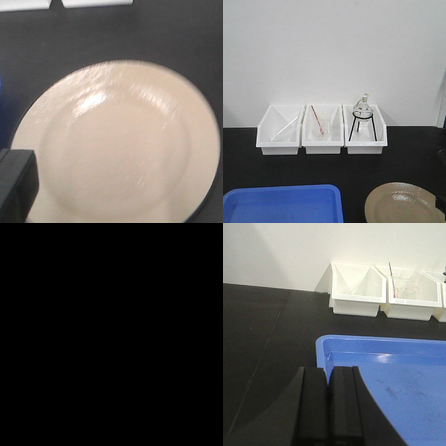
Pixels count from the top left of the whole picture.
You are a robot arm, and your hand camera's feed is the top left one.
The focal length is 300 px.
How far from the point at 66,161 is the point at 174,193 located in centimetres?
12.5

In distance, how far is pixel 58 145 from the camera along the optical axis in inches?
14.00

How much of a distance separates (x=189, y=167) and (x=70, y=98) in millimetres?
169

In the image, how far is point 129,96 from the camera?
375mm

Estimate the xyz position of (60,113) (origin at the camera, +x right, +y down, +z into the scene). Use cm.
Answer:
(-6.2, 0.3, 37.2)

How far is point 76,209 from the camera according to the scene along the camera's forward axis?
0.30m

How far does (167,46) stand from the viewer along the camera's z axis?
456 mm

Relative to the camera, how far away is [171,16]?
1.622 ft

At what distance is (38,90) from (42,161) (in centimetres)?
14.4

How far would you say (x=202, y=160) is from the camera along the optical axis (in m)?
0.30

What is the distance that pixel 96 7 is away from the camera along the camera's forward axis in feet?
1.79

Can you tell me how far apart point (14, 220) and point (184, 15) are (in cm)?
46.7

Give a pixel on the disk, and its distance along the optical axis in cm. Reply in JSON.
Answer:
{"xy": [121, 119], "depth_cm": 36.4}

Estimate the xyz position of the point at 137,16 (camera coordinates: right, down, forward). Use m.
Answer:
(0.046, -0.167, 0.512)

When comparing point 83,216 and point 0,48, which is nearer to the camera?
point 83,216

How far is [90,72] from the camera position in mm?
386

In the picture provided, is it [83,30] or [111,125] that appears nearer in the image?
[111,125]

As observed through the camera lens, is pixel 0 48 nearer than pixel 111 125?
No
